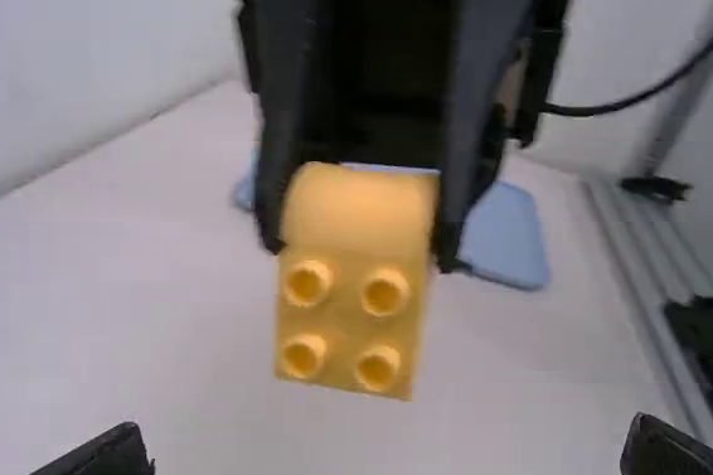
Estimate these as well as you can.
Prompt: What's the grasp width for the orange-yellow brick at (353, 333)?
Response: 3.1 centimeters

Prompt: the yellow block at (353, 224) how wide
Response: 3.1 centimeters

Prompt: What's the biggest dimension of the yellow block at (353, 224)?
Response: 4.6 centimeters

